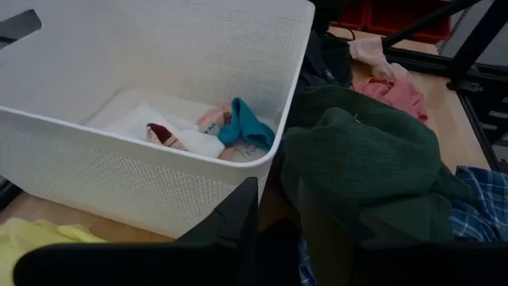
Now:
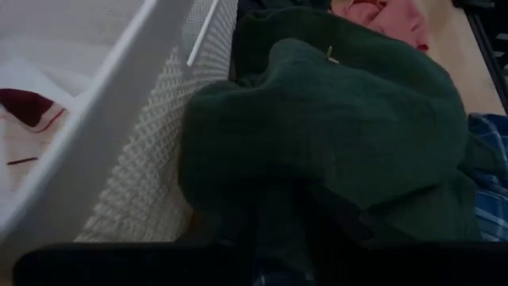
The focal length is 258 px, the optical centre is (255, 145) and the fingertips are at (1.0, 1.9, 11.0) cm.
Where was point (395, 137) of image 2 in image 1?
[393, 163]
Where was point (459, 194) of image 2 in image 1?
[439, 206]
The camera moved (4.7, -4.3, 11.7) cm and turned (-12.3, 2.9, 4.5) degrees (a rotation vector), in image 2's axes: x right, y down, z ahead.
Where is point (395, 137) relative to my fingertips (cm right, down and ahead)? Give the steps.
Same point in image 1: (393, 163)
Lens distortion: small
Corrected for the turn = (393, 163) rotated by (12.3, -2.9, -4.5) degrees = (377, 97)
Parallax in y = 97 − 137 = -40 px
Pixels from centre = 97 − 145 = -48 px
Depth = (focal length × move down − pixels from centre × move ahead) ÷ parallax = (258 × (-4.3) − (-48) × 11.7) ÷ (-40) = (-1109.4 − (-561.6)) ÷ (-40) = -547.8 ÷ (-40) = 13.7 cm
Right of the camera = (x − centre x) × depth ÷ focal length = (395 − 255) × 13.7 ÷ 258 = 7.4 cm
Down from the camera = (y − centre y) × depth ÷ focal length = (137 − 145) × 13.7 ÷ 258 = -0.4 cm
From the fingertips = (right, down, depth) − fingertips = (7.4, -0.4, 13.7) − (1.0, 1.9, 11.0) = (6.4, -2.3, 2.7) cm
Between the fingers? no
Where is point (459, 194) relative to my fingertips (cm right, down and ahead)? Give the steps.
Same point in image 1: (439, 206)
Lens distortion: small
Corrected for the turn = (439, 206) rotated by (12.3, -2.9, -4.5) degrees = (418, 135)
Parallax in y = 135 − 194 = -59 px
Pixels from centre = 135 − 145 = -10 px
Depth = (focal length × move down − pixels from centre × move ahead) ÷ parallax = (258 × (-4.3) − (-10) × 11.7) ÷ (-59) = (-1109.4 − (-117)) ÷ (-59) = -992.4 ÷ (-59) = 16.8 cm
Right of the camera ≈ 13.5 cm
Down from the camera ≈ 3.2 cm
From the fingertips = (right, down, depth) − fingertips = (13.5, 3.2, 16.8) − (1.0, 1.9, 11.0) = (12.5, 1.3, 5.8) cm
Between the fingers? no
